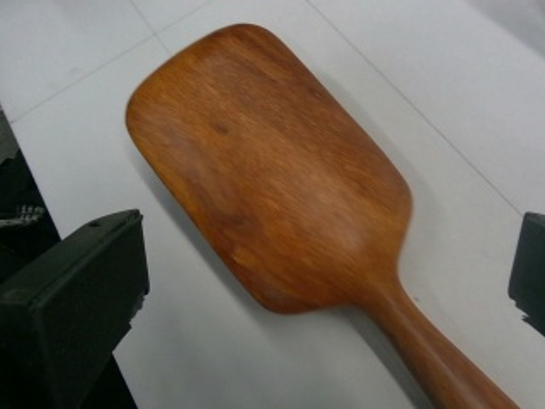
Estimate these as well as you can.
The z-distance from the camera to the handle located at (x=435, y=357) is fourteen centimetres.
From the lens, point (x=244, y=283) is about fifteen centimetres away.
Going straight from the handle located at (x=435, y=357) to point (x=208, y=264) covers eleven centimetres.
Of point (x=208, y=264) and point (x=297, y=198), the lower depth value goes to point (x=297, y=198).
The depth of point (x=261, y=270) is fifteen centimetres.
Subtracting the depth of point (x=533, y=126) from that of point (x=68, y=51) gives seven centimetres.
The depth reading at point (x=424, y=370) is fourteen centimetres.
